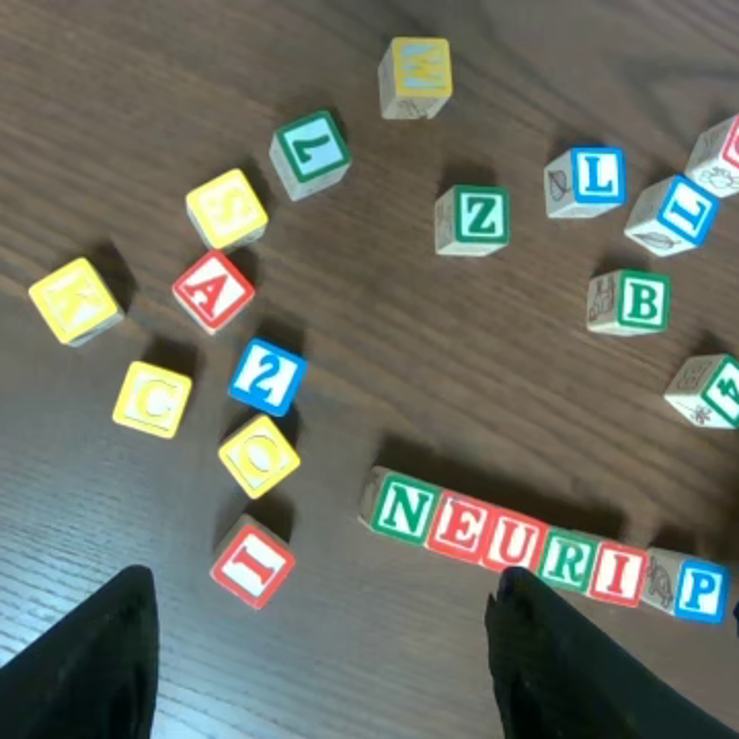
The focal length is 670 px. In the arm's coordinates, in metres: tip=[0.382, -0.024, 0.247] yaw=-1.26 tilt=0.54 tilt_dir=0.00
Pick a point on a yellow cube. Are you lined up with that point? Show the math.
Yellow cube: pixel (257, 454)
Going straight down, the gripper lands at: (228, 468)
Error right in the picture ≈ 0.014 m
Error up in the picture ≈ 0.006 m
Picture right, in the arm's axes = (cos(yaw), sin(yaw)) = (cos(-1.26), sin(-1.26)) = (0.306, -0.952)
Picture up, in the arm's axes = (-sin(yaw), cos(yaw)) = (0.952, 0.306)
Move = error right * picture right + error up * picture up = 0.014 * (0.306, -0.952) + 0.006 * (0.952, 0.306) = (0.010, -0.011) m
Target = tip + move = (0.382, -0.024) + (0.010, -0.011) = (0.392, -0.035) m
Length of the move = sqrt(0.010^2 + (-0.011)^2) = 0.015 m
Lined up (within 0.02 m)? 0.015 < 0.02, so yes
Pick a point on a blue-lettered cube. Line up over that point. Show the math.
Blue-lettered cube: pixel (672, 218)
Going straight down, the gripper lands at: (228, 468)
Error right in the picture ≈ 0.234 m
Error up in the picture ≈ 0.134 m
Picture right, in the arm's axes = (cos(yaw), sin(yaw)) = (cos(-1.26), sin(-1.26)) = (0.306, -0.952)
Picture up, in the arm's axes = (-sin(yaw), cos(yaw)) = (0.952, 0.306)
Move = error right * picture right + error up * picture up = 0.234 * (0.306, -0.952) + 0.134 * (0.952, 0.306) = (0.199, -0.182) m
Target = tip + move = (0.382, -0.024) + (0.199, -0.182) = (0.581, -0.206) m
Length of the move = sqrt(0.199^2 + (-0.182)^2) = 0.270 m
Lined up to begin with (within 0.02 m)? 0.270 >= 0.02, so no
